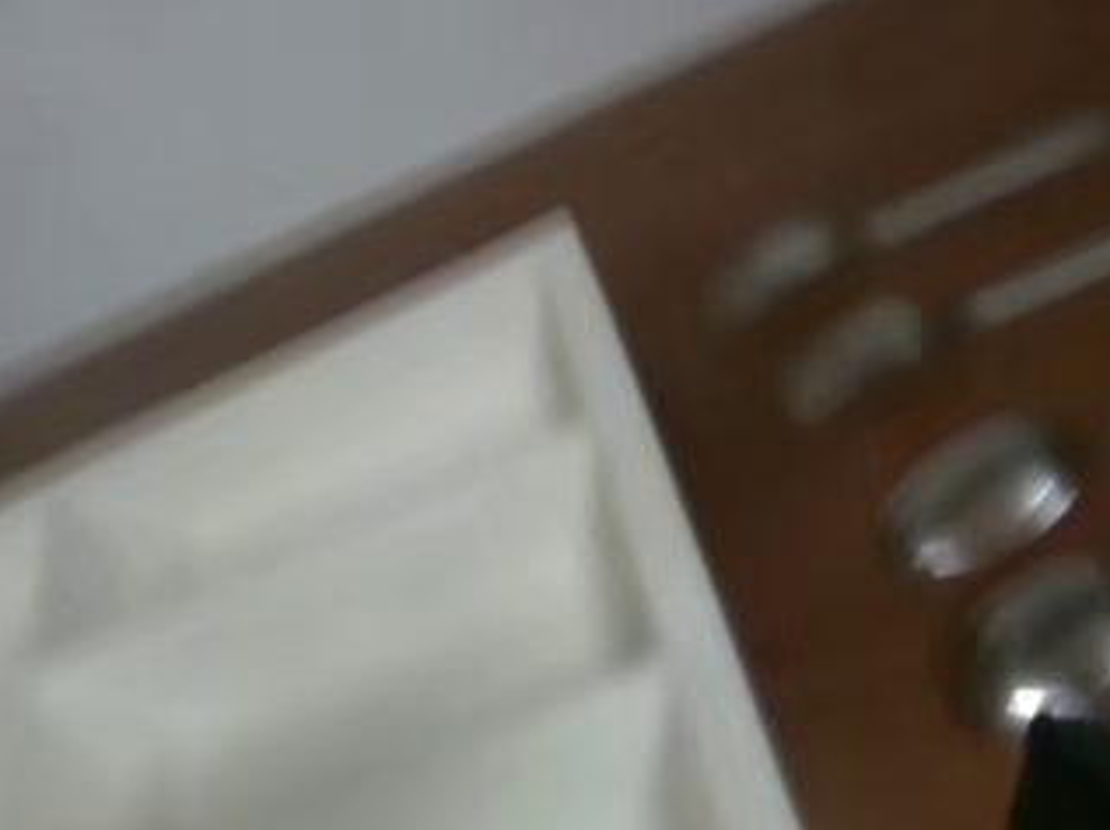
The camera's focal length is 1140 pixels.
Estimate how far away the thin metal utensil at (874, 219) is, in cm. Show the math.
True size ≈ 16.8 cm
Edges: (715, 294), (1101, 113)
Apparent size = √((1101 - 715)² + (294 - 113)²) = 426 px
Distance = focal length × true size / apparent size = 1140 × 16.8 / 426 = 45.0 cm
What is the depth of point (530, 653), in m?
0.388
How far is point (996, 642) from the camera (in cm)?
31.7
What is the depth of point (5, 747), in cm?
40.5
